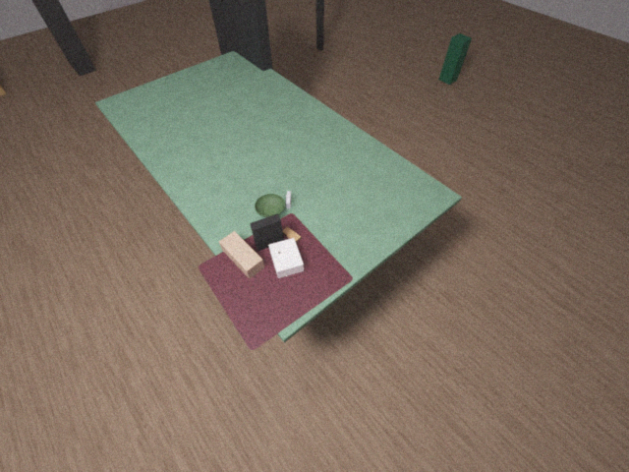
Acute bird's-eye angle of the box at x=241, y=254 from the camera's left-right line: 47°
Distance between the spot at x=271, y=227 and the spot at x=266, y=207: 21 cm
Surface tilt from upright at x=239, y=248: 90°
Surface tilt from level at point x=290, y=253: 0°
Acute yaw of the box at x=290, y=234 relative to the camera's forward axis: 47°
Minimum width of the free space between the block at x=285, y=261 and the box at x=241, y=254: 3 cm
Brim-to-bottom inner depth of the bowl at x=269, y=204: 3 cm
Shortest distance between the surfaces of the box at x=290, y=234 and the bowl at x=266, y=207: 6 cm
